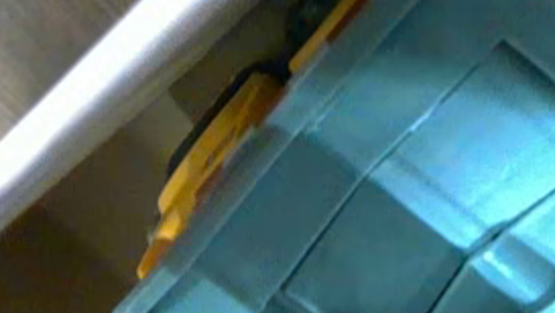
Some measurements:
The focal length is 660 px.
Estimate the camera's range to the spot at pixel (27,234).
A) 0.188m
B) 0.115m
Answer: A
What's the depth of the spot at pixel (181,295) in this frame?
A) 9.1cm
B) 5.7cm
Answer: A
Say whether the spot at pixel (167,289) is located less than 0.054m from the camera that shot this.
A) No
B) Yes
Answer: A
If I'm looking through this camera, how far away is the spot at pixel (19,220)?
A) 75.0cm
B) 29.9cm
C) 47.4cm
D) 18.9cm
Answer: D
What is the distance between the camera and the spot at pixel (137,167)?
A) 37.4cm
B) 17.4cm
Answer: B
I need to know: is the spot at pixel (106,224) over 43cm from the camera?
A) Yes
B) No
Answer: B
